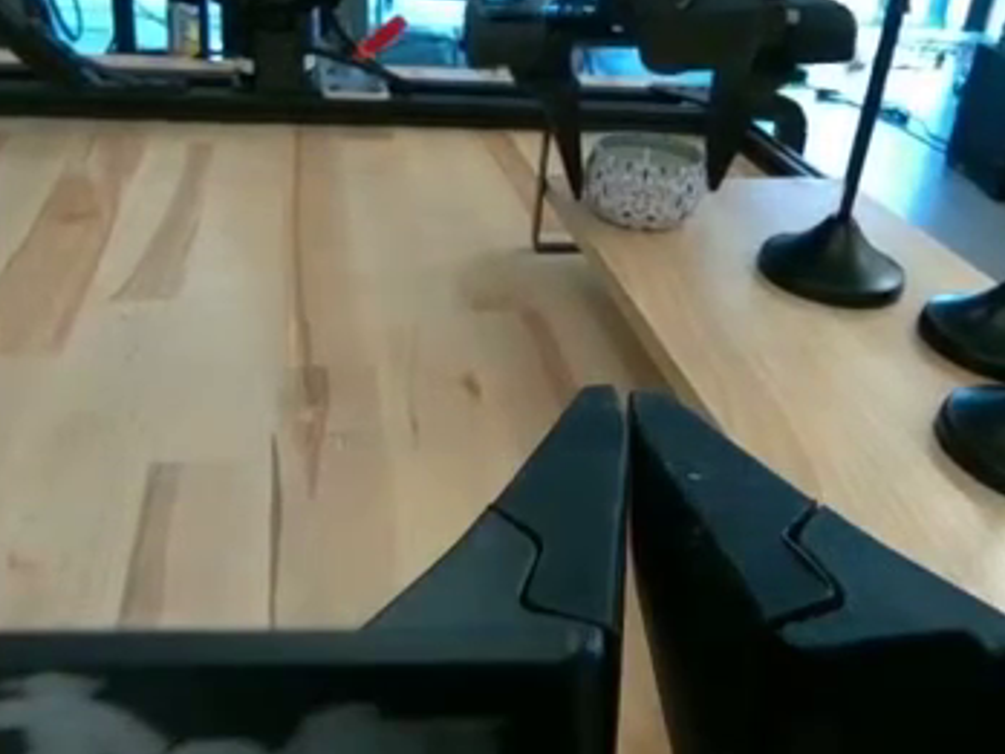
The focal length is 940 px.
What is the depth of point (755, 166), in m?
0.752
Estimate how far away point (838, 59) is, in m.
0.445
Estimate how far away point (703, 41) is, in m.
0.390
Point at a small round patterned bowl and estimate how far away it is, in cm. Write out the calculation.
Location: (648, 177)
Endpoints: (586, 175), (704, 189)
Apparent span = √((704 − 586)² + (189 − 175)²) = 119 px
Actual span ≈ 6.0 cm
Depth = focal length × actual span ÷ apparent span = 940 × 6.0 ÷ 119 = 47.4 cm
